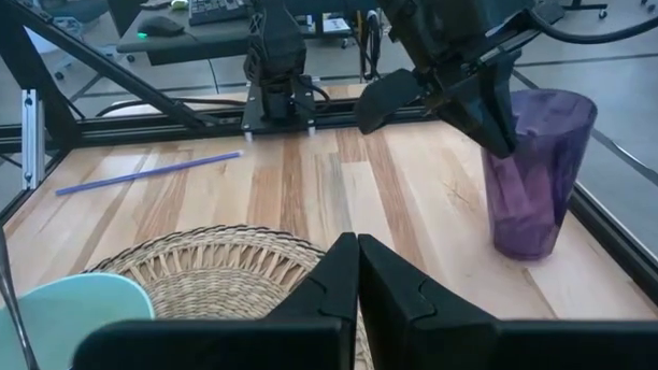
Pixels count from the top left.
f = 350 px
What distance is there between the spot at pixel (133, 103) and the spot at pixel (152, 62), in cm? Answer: 21.2 centimeters.
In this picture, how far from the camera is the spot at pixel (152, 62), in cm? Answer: 82.2 centimeters.
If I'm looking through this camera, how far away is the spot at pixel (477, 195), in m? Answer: 0.449 meters.
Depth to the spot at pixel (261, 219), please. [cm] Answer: 43.0 centimeters.
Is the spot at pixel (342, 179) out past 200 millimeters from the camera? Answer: Yes.
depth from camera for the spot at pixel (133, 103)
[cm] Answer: 66.4 centimeters.
